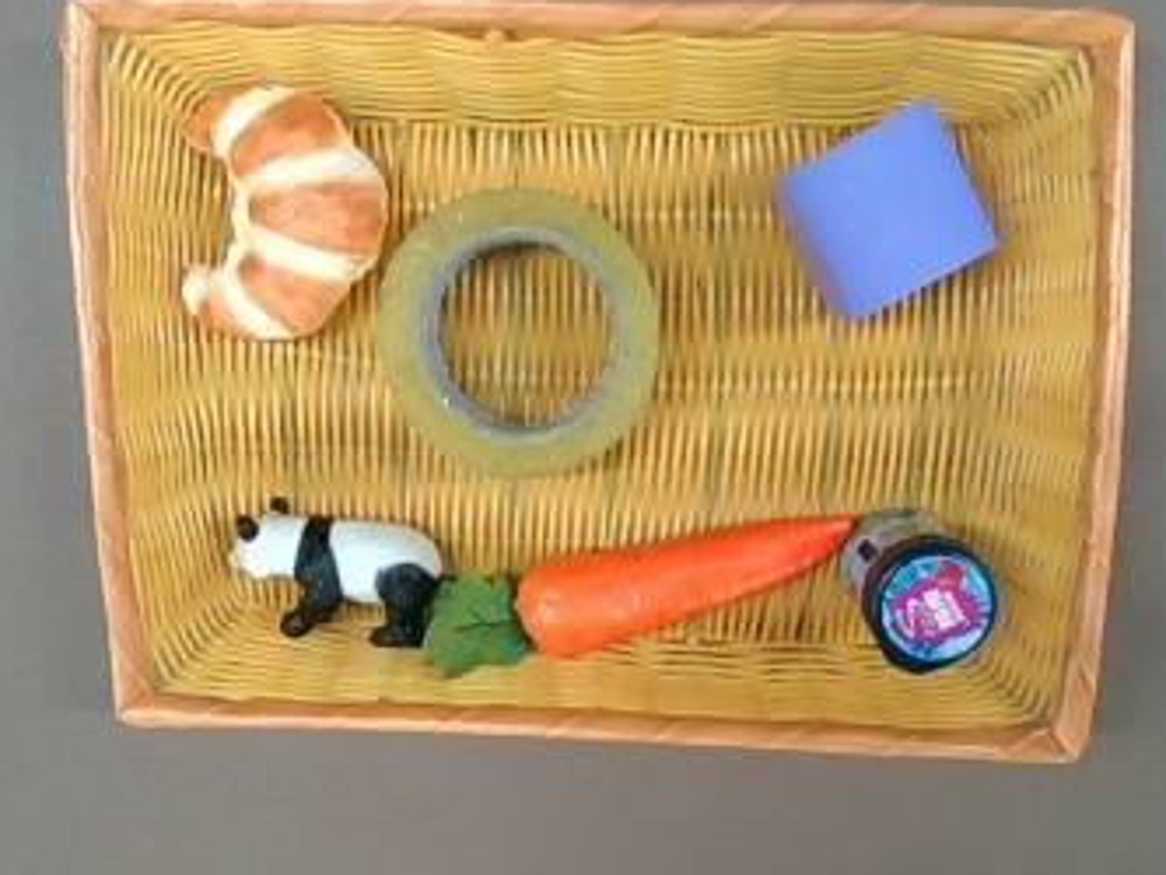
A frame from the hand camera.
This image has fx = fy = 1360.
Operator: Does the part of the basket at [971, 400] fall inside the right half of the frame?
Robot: yes
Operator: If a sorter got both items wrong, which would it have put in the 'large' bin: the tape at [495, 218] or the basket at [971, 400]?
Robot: the tape
